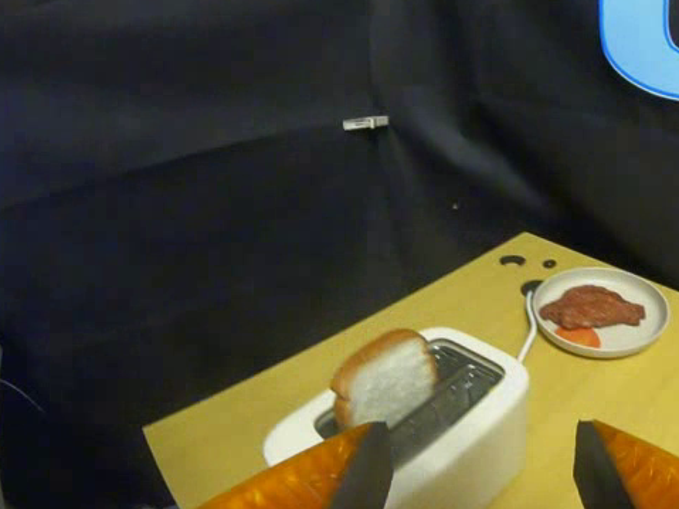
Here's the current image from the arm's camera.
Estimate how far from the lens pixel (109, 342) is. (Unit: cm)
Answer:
roughly 82.1 cm
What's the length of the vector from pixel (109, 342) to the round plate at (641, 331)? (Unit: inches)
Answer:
roughly 35.9 in
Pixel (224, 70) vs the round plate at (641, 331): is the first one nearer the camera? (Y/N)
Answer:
N
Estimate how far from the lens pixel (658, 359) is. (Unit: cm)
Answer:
roughly 45.7 cm
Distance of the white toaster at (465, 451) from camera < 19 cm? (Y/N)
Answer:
N
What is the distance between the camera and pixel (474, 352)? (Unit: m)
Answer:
roughly 0.341 m
